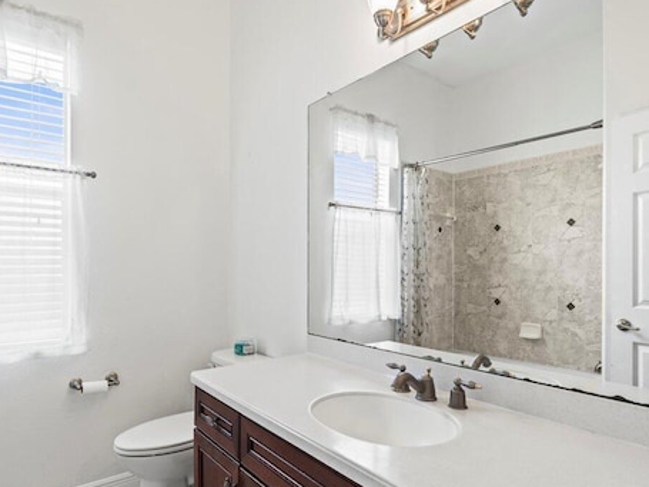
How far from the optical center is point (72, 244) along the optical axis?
6.67 feet

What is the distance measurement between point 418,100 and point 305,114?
0.65 m

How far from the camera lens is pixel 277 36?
2.24 m

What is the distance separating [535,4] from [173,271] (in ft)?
6.60

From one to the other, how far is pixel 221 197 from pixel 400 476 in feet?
6.85

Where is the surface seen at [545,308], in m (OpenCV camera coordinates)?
(0.59, 0.18, 1.14)

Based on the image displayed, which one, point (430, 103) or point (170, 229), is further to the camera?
point (170, 229)

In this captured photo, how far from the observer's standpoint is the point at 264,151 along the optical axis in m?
2.32

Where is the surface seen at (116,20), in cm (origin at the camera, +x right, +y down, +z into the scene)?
(-108, -115, 227)

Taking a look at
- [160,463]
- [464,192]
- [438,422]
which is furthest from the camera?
[160,463]

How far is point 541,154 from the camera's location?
3.88ft

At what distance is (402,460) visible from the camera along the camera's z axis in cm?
85

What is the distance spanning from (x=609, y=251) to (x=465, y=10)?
86 centimetres

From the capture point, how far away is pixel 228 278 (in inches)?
102

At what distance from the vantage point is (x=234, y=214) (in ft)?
8.43

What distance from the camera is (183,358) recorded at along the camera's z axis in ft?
7.88

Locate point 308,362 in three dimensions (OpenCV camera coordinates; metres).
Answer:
(-0.07, 0.50, 1.76)

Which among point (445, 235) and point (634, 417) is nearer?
point (634, 417)

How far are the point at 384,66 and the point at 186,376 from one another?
1.92 metres

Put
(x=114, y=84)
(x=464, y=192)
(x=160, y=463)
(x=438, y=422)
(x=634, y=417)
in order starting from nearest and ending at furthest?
(x=634, y=417) < (x=438, y=422) < (x=464, y=192) < (x=160, y=463) < (x=114, y=84)

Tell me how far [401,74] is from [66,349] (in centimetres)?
192

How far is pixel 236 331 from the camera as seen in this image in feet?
8.22

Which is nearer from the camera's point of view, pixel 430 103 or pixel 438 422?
pixel 438 422
